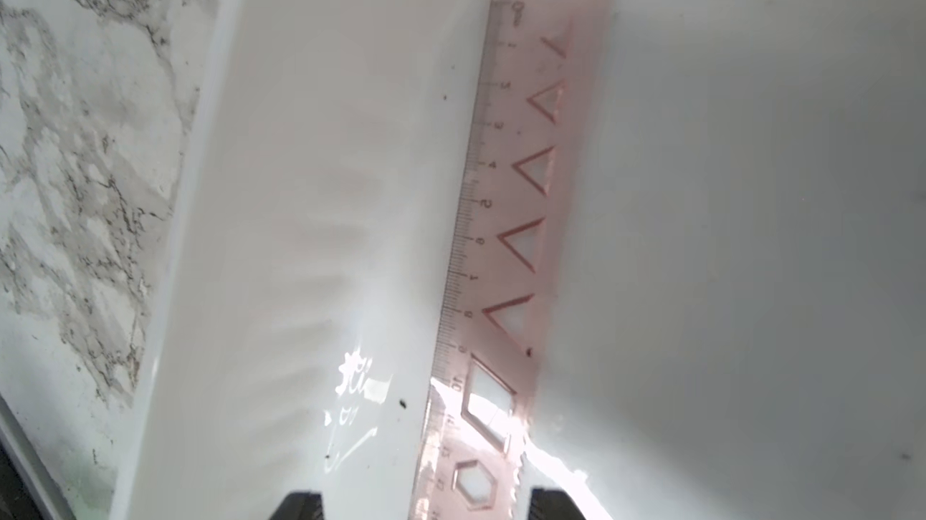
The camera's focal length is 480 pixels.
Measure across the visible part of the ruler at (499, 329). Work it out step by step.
Real span: about 3.0 cm
Edges: (440, 320), (545, 337)
Apparent span = sqrt((545 - 440)^2 + (337 - 320)^2) = 106 px
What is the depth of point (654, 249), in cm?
11.4
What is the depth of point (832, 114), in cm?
9.7
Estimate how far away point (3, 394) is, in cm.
27.6
